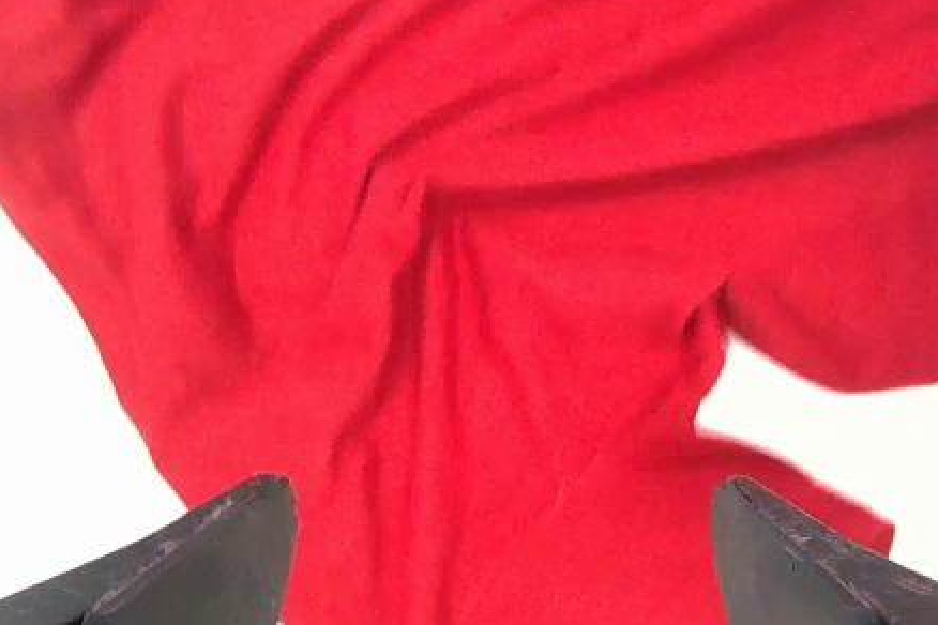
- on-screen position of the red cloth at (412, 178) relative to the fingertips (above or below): above
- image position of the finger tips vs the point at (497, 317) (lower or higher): lower
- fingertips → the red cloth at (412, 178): 227 mm
